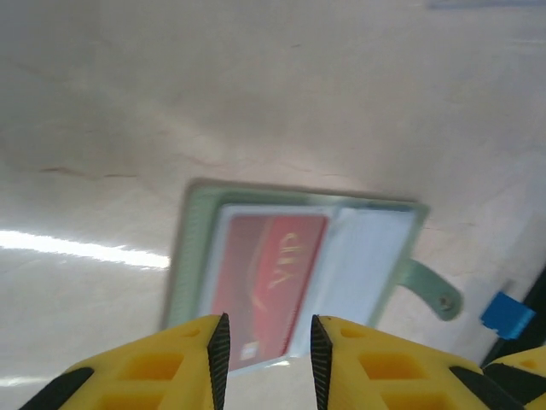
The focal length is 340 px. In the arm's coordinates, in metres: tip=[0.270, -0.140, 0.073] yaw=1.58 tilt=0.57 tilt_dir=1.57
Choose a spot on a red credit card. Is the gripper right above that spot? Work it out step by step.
Red credit card: at (270, 254)
Spot straight below the gripper: (192, 239)
Error right in the picture ≈ 0.033 m
Error up in the picture ≈ -0.015 m
Picture right, in the arm's axes = (cos(yaw), sin(yaw)) = (cos(1.58), sin(1.58)) = (-0.009, 1.000)
Picture up, in the arm's axes = (-sin(yaw), cos(yaw)) = (-1.000, -0.009)
Move = error right × picture right + error up × picture up = 0.033 × (-0.009, 1.000) + (-0.015) × (-1.000, -0.009) = (0.015, 0.033) m
Target = tip + move = (0.270, -0.140) + (0.015, 0.033) = (0.285, -0.107) m
Length of the move = √(0.015² + 0.033²) = 0.036 m
Lined up (within 0.02 m)? 0.036 ≥ 0.02, so no
